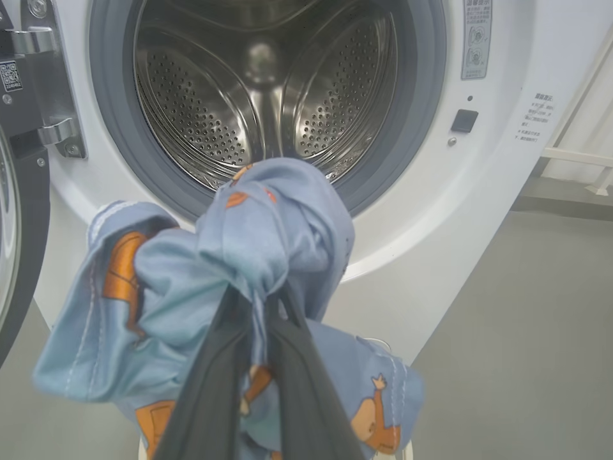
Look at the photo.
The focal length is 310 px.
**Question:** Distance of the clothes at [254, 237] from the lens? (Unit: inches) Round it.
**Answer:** It's about 3 inches away.

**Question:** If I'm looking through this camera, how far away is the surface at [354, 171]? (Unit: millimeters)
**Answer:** The camera is 396 millimeters from the surface at [354, 171].

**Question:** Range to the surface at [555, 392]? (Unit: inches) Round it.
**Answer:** Roughly 25 inches.

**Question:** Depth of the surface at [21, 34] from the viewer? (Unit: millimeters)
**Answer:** Maybe 215 millimeters.

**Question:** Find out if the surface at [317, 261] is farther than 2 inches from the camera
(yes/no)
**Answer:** Yes.

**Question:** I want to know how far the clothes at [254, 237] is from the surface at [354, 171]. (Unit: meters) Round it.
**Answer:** Around 0.33 meters, point to point.

